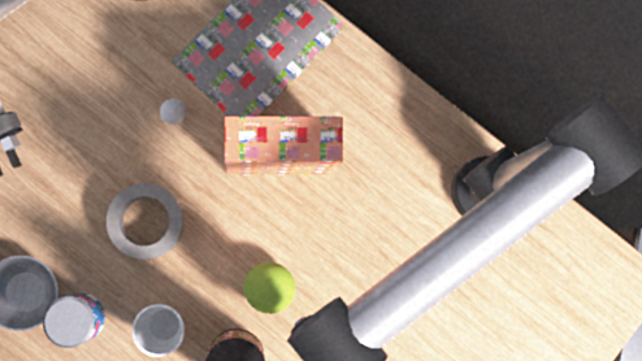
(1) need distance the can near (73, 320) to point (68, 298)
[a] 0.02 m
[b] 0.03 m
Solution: b
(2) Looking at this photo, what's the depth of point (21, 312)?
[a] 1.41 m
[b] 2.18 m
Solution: a
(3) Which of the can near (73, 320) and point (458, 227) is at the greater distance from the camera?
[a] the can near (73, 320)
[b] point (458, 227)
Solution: a
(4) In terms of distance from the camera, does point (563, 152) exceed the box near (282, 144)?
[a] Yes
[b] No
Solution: b
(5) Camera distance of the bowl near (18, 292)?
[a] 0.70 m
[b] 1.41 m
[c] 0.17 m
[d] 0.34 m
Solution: b
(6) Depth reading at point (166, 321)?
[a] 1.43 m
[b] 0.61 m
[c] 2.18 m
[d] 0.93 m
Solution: a
